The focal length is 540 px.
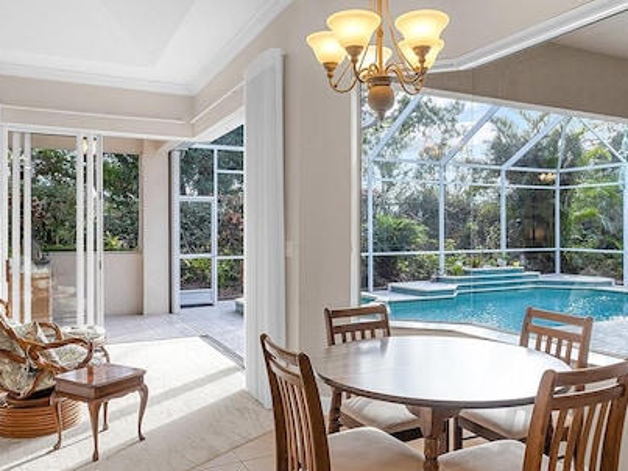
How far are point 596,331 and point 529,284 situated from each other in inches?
25.1

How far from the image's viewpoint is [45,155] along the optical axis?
5956mm

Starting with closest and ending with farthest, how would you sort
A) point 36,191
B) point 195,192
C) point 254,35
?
1. point 254,35
2. point 36,191
3. point 195,192

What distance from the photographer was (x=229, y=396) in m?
4.46

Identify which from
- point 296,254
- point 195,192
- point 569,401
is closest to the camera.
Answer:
point 569,401

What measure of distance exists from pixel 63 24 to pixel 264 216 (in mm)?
2685

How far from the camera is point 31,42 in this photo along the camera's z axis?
516 centimetres

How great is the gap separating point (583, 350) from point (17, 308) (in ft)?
18.1

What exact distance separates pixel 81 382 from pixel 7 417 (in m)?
0.75

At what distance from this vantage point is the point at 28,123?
18.9ft

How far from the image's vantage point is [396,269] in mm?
4298

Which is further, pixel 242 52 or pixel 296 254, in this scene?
pixel 242 52

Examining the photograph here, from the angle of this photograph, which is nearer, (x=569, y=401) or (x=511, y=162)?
(x=569, y=401)

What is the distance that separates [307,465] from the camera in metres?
1.98

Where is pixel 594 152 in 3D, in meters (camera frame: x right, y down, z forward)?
(1.58, -0.47, 3.17)

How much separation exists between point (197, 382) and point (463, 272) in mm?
2562

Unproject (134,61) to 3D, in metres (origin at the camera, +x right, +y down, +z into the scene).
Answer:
(-1.92, -1.85, 5.71)

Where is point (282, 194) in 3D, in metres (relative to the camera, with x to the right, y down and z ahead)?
(-0.25, -0.32, 4.18)

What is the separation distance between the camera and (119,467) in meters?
3.11

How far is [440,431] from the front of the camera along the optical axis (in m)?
2.01

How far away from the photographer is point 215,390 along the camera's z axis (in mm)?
4628

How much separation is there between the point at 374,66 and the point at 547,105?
1567mm
